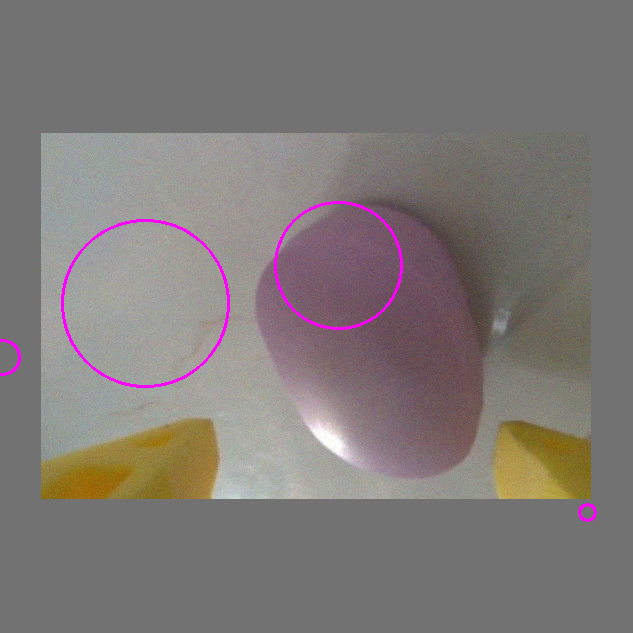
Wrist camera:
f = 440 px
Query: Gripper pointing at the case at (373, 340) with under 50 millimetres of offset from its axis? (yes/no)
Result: yes
